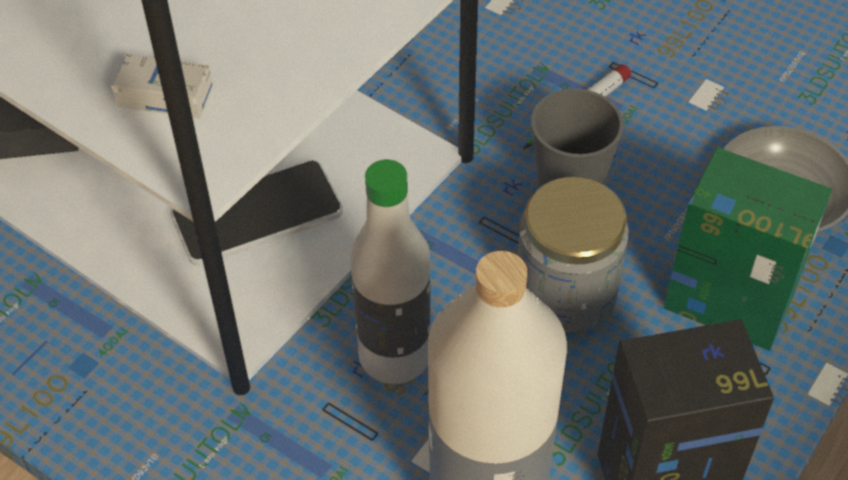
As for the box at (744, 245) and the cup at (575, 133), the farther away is the cup.
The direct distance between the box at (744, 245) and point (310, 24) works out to 38 centimetres.
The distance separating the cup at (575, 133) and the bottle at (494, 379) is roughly 44 centimetres.
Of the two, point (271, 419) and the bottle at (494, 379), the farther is point (271, 419).
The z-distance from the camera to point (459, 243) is 121 centimetres.
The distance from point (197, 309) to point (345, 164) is 20 centimetres.
